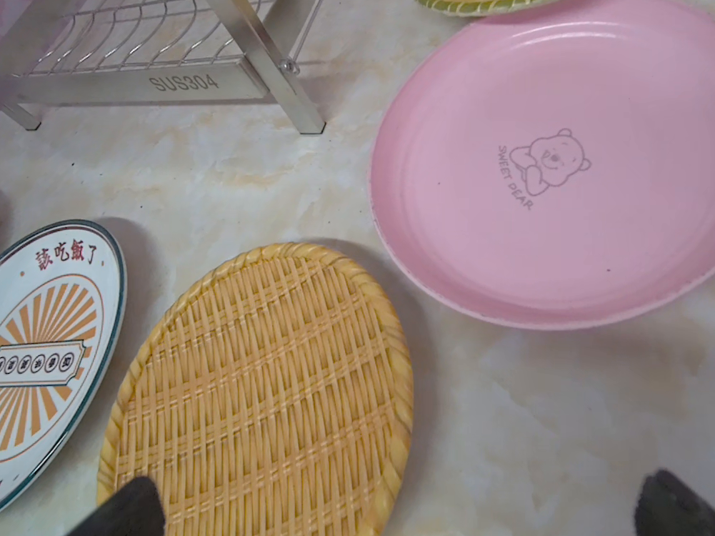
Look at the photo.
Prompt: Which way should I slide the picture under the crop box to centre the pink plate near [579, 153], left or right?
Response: Left.

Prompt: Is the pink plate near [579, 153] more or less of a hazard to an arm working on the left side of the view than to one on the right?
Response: Less.

